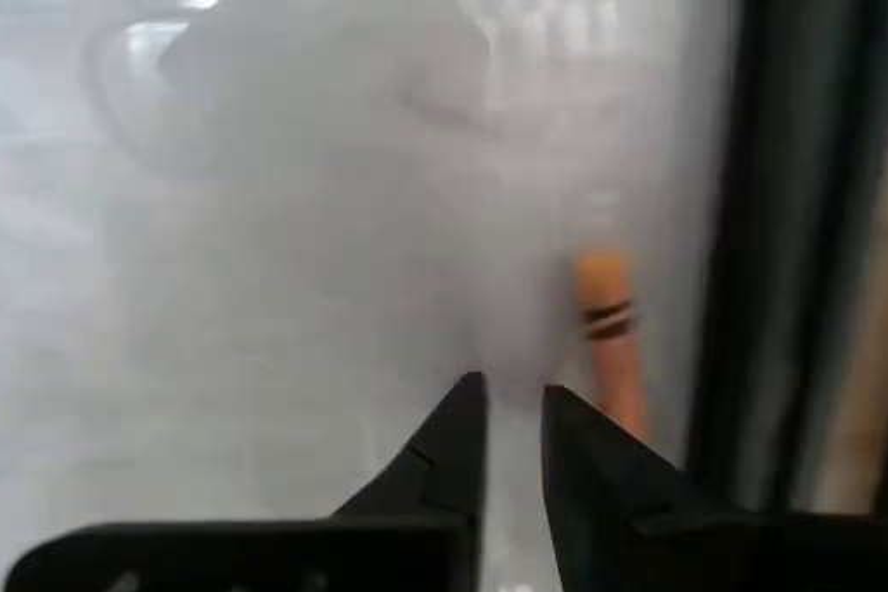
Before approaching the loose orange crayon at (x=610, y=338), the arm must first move 1.8 centimeters right and 1.3 centimeters up.
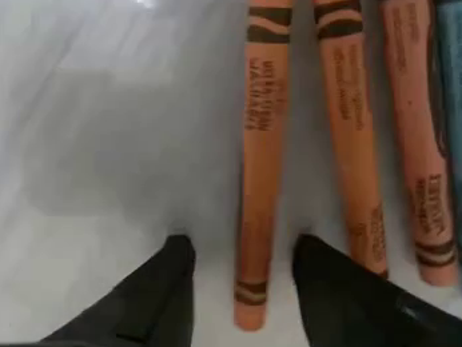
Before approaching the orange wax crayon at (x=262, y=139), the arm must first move 0.1 centimeters right and 3.5 centimeters up.
